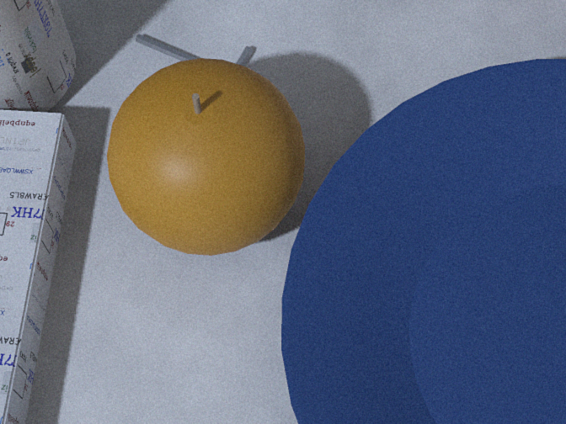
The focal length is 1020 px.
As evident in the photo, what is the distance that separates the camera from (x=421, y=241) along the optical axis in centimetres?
41.6

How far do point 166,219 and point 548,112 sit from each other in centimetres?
17.0

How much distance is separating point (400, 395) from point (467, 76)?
5.39 inches

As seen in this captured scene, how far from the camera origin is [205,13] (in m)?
0.473

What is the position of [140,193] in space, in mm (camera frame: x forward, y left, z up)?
(374, 52, 7)

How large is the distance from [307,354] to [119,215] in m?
0.106

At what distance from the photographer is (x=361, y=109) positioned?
1.474 ft

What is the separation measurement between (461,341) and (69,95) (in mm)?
202

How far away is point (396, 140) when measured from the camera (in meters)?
0.419

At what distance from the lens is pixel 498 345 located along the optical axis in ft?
1.308

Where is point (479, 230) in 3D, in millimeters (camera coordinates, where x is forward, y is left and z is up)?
(420, -81, -7)

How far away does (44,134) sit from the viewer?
0.418m

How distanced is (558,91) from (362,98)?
8.4 centimetres

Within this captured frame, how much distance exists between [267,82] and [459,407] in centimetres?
14.4

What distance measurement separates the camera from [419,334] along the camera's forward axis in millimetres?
401

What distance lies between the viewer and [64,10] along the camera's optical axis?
47.5 cm

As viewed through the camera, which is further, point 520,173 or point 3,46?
point 520,173

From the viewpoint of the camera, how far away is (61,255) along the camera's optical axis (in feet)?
1.389

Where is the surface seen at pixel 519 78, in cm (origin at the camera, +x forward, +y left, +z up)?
(42.9, -9.9, 5.6)
